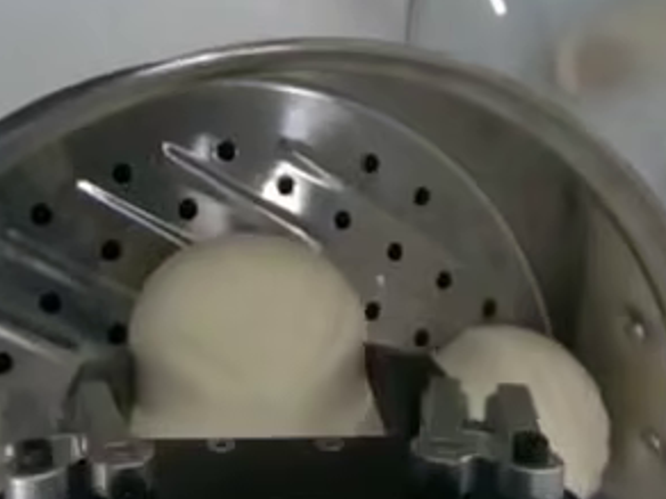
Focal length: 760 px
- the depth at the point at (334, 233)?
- Its depth is about 26.6 centimetres.
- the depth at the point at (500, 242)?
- Its depth is about 29.5 centimetres.
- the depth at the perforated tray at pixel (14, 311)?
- Its depth is about 21.9 centimetres.
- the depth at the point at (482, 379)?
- Its depth is about 28.1 centimetres.
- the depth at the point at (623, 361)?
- Its depth is about 28.0 centimetres.
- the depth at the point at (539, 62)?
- Its depth is about 47.9 centimetres.
